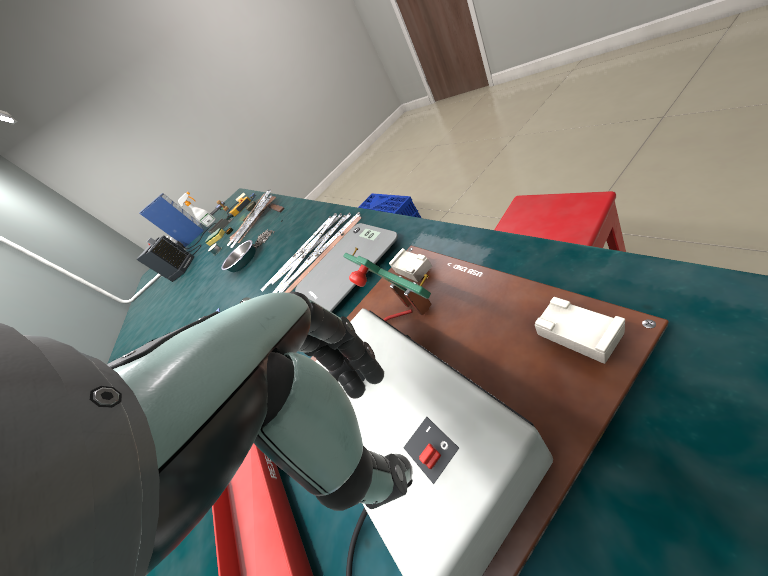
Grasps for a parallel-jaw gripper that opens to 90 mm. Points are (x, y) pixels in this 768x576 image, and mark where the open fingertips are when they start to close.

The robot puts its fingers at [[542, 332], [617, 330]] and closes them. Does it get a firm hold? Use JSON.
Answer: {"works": false, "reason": "too_narrow"}

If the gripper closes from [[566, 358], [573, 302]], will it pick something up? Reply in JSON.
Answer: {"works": true}

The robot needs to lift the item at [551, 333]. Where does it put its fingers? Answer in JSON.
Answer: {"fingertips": [[561, 355], [593, 308]]}

